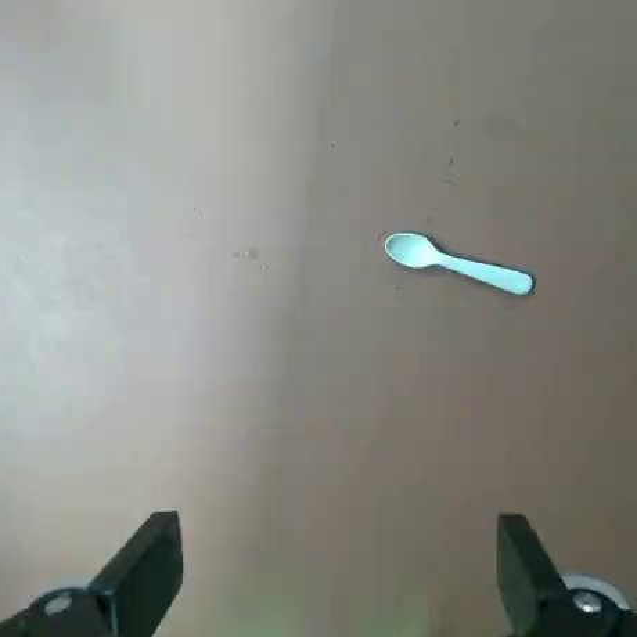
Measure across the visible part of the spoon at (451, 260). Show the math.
Actual size ~ 15.8 cm
Edge pixels: (385, 243), (534, 281)
Size in the image = sqrt((534 - 385)**2 + (281 - 243)**2) = 154 px
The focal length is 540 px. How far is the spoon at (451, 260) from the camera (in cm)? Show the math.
Depth = focal length * actual size / size in the image = 540 * 15.8 / 154 = 55.4 cm
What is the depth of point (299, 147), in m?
0.53
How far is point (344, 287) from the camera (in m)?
0.56
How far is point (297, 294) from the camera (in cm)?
56.3
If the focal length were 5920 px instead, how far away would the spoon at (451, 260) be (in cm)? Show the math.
Depth = focal length * actual size / size in the image = 5920 * 15.8 / 154 = 607.4 cm
